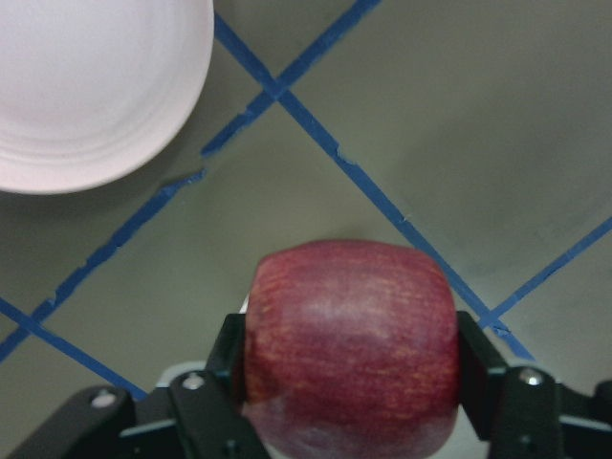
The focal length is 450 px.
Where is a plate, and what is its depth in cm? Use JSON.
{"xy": [102, 78], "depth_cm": 25.7}
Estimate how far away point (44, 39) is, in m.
0.246
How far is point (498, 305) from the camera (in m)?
0.353
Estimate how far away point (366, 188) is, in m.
0.304
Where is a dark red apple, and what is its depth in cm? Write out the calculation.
Pixel: (351, 351)
Edges: (246, 349), (457, 349)
Span in the image = 457 - 246 = 211 px
Real span: about 6.3 cm
Depth = focal length * real span / span in the image = 450 * 6.3 / 211 = 13.4 cm
